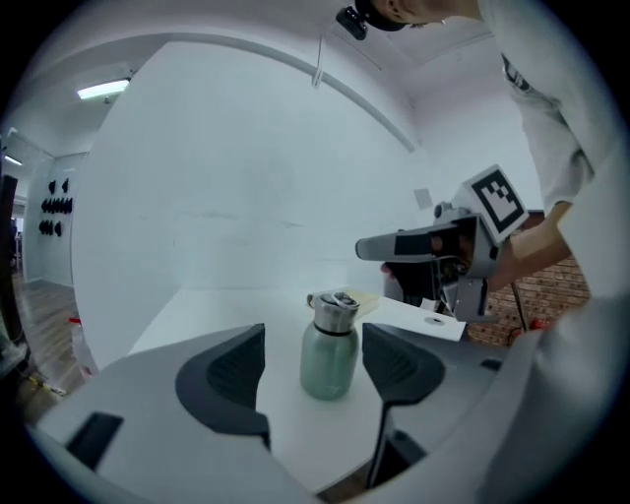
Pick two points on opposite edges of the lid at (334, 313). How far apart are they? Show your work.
True span ≈ 4.5 cm
Endpoints: (315, 313), (355, 313)
Span in pixels = 355 − 315 = 40 px
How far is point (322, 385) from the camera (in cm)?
14.7
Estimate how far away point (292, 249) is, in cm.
66.6
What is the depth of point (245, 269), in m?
0.563
